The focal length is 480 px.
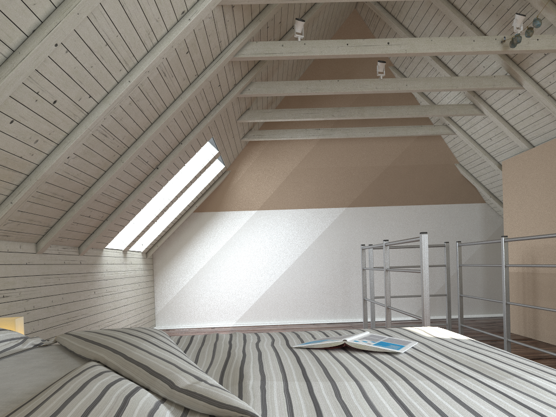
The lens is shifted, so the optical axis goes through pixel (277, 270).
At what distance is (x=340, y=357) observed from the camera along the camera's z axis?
1.13 meters

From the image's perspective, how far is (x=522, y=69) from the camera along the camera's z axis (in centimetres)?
329

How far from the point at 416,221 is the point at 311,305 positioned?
1525mm

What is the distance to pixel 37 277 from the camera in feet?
8.69

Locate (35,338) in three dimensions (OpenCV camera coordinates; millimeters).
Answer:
(-802, 225, 1580)

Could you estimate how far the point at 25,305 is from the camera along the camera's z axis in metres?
2.51

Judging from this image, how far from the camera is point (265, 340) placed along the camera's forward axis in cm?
142

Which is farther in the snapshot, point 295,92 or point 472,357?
point 295,92

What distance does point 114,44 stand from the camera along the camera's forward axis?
1.82m

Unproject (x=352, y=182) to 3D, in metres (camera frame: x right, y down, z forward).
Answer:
(0.81, -0.96, 5.19)

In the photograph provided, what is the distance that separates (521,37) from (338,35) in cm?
210

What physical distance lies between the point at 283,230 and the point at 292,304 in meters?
0.84

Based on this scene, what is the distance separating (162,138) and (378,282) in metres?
3.23

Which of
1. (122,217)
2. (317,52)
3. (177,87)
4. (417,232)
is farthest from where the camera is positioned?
(417,232)

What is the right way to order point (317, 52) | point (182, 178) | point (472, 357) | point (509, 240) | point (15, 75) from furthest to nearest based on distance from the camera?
point (182, 178) > point (509, 240) > point (317, 52) > point (15, 75) > point (472, 357)

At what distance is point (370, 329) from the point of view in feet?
5.49

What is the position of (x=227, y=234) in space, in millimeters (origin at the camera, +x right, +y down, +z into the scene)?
(-563, -407, 5357)

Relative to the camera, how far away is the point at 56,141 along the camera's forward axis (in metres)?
2.02

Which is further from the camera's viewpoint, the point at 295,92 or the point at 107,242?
the point at 107,242

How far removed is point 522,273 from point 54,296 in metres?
3.61

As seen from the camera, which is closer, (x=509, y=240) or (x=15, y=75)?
(x=15, y=75)

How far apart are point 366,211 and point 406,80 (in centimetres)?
215

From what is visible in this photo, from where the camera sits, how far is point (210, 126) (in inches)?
138
